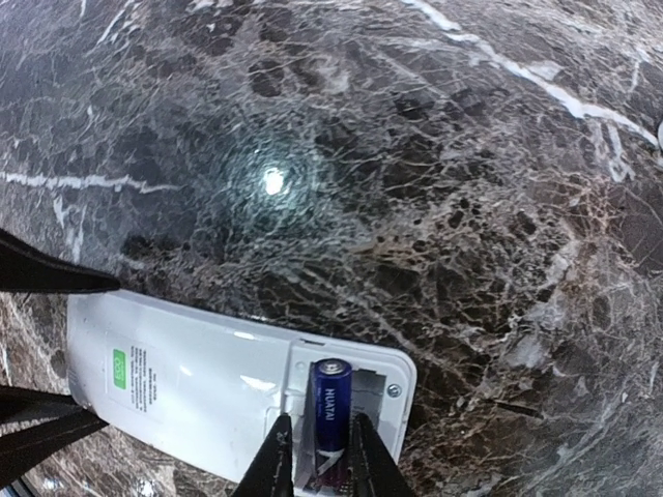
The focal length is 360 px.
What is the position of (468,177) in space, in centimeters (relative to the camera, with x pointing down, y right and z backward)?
(-2.2, 4.6, -10.3)

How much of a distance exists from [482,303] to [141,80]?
17.4 cm

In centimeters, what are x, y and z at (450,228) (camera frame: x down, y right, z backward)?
(-0.6, 3.9, -10.3)

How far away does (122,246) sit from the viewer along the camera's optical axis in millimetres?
137

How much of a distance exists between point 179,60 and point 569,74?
6.35 inches

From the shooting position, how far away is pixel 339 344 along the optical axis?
0.098 m

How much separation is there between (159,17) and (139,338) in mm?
161

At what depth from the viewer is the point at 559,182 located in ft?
0.309

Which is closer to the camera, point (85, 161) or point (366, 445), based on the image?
point (366, 445)

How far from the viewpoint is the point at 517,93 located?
100mm

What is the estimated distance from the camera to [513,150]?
0.325 ft

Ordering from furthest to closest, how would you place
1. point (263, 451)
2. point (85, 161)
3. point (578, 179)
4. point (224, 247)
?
1. point (85, 161)
2. point (224, 247)
3. point (578, 179)
4. point (263, 451)

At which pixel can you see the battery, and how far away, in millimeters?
(329, 414), 85 millimeters

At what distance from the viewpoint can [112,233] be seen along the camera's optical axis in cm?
14.0

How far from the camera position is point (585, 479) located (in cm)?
8.1

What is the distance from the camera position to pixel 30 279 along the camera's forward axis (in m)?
0.089

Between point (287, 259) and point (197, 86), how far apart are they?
0.279 feet
